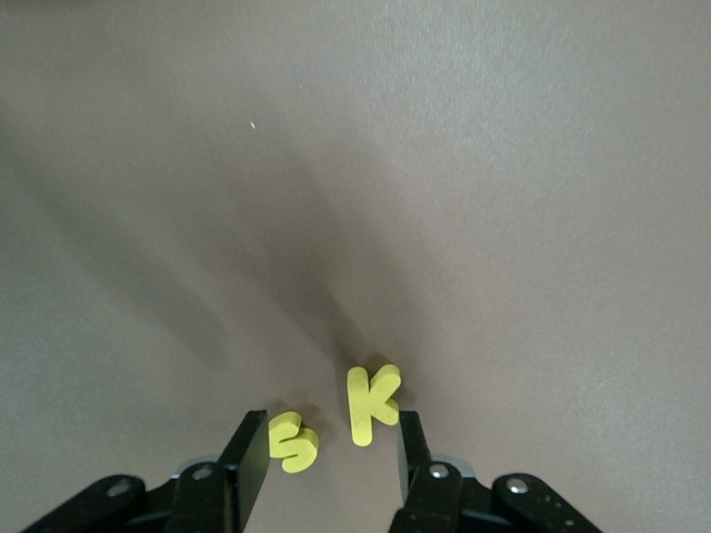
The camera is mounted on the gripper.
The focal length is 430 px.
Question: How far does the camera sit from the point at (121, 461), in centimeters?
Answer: Roughly 19.3 centimeters.

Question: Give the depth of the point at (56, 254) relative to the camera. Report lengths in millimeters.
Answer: Looks like 166 millimeters.

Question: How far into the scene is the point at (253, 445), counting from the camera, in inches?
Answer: 5.6 inches.

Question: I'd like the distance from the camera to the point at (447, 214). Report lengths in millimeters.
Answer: The point at (447, 214) sits about 162 millimeters away.

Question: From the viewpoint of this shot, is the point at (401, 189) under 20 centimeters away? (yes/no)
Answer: Yes

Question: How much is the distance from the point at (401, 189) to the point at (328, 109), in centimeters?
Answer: Close to 3.8 centimeters.

